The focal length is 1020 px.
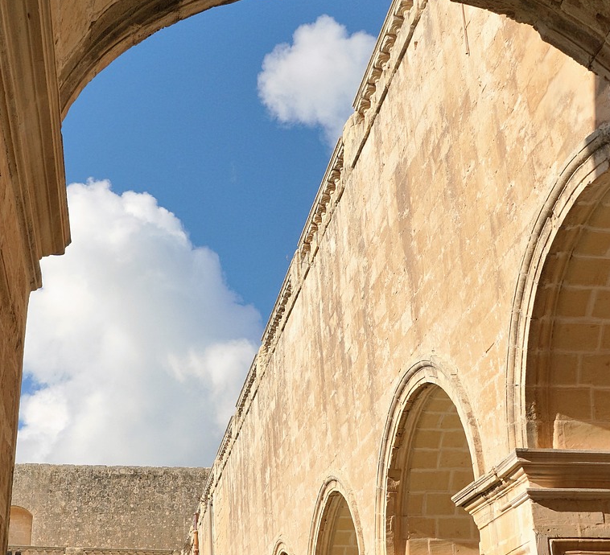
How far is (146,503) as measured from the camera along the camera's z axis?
98.6 ft

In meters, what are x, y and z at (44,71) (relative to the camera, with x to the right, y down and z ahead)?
(-0.68, -0.54, 2.80)

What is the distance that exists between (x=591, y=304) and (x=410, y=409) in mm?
2801

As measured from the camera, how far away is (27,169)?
119 inches

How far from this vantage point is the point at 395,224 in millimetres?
8960

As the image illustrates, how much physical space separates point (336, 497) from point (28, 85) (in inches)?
341

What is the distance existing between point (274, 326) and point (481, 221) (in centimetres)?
862

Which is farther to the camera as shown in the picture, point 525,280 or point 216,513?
point 216,513

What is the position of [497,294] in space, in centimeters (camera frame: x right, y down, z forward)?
(124, 11, 652)

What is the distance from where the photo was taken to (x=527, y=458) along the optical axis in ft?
18.7

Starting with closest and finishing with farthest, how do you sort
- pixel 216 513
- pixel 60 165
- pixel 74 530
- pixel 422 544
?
pixel 60 165, pixel 422 544, pixel 216 513, pixel 74 530

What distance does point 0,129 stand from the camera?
2.66 metres

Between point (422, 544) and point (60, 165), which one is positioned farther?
point (422, 544)

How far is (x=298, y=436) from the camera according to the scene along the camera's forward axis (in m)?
12.8

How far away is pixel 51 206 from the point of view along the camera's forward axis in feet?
10.8

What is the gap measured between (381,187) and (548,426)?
13.4 ft

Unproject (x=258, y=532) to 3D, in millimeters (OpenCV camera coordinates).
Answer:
(-690, 3826, 15305)

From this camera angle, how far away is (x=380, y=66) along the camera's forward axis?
31.3 feet

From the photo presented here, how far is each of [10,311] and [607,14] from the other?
8.79 ft

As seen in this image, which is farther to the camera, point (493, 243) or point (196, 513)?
point (196, 513)

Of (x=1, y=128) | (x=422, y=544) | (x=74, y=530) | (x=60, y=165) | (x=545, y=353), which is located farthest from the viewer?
(x=74, y=530)

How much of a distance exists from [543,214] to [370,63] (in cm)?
423

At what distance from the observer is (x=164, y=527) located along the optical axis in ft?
98.0
